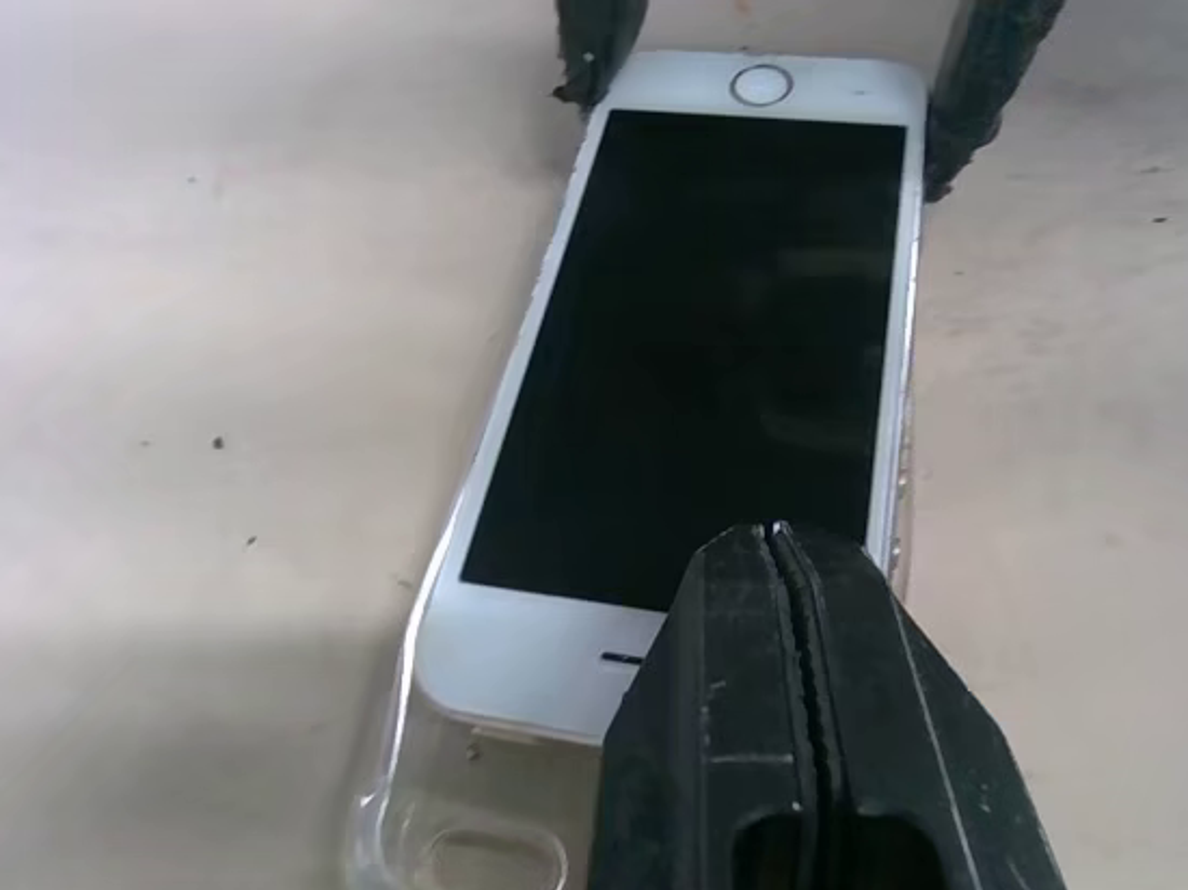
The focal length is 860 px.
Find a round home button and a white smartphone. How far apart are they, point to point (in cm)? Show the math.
Round home button: at (761, 85), depth ≈ 14.0 cm
White smartphone: at (703, 383), depth ≈ 11.7 cm
Gap in the image plane ≈ 5.4 cm
Depth gap = 14.0 − 11.7 = 2.3 cm
Distance = √(gap in the image plane² + depth gap²) = √(5.4² + 2.3²) = 5.9 cm
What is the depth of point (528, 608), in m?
0.105
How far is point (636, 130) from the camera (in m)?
0.139
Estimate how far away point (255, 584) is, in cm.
11.0
